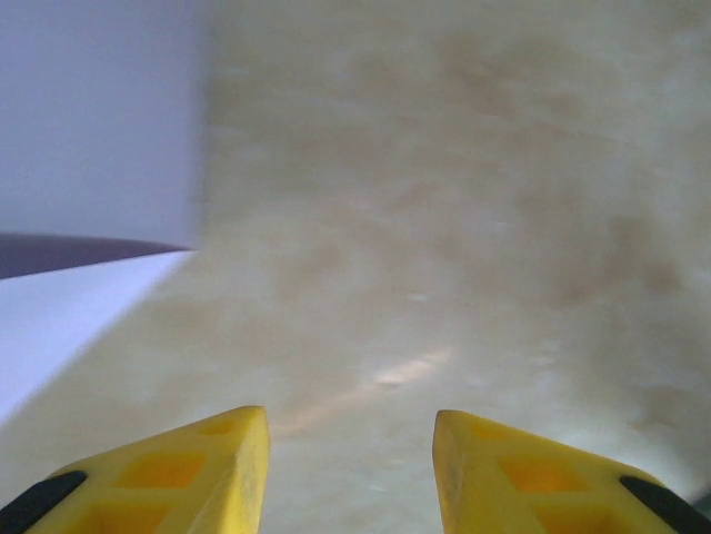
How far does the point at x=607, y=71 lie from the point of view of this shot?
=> roughly 0.22 m
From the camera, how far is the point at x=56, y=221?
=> roughly 0.16 m
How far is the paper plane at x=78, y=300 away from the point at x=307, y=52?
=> roughly 0.13 m
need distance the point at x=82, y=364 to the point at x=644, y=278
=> roughly 0.28 m
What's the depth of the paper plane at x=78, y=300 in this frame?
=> roughly 0.16 m
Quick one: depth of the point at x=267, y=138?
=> roughly 0.17 m
